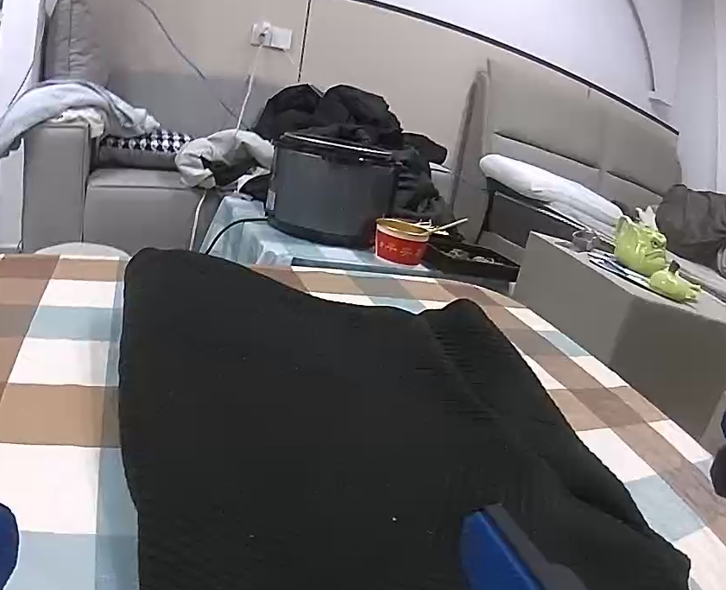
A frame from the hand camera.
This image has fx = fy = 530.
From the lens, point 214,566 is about 18.3 centimetres away.
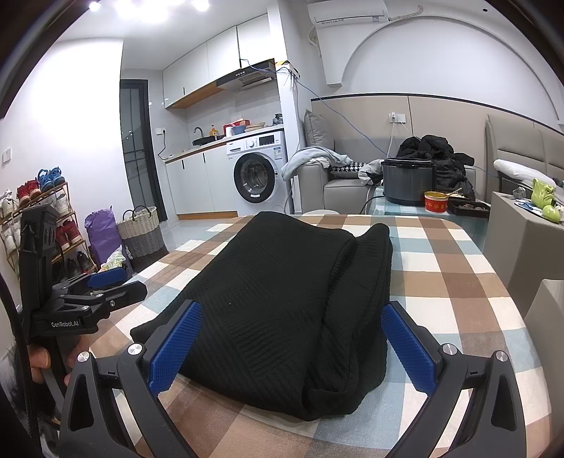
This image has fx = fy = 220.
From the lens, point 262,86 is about 254.0 centimetres away.
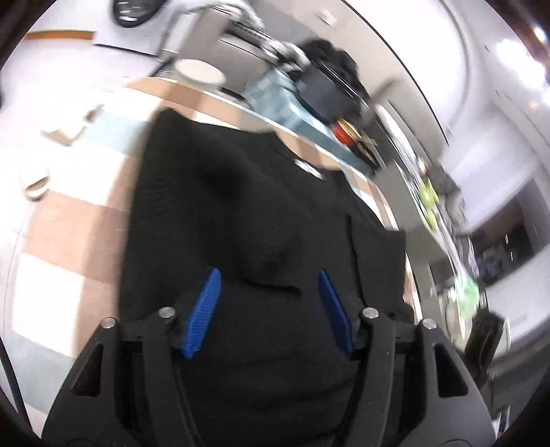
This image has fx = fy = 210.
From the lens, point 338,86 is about 80.8 centimetres away.
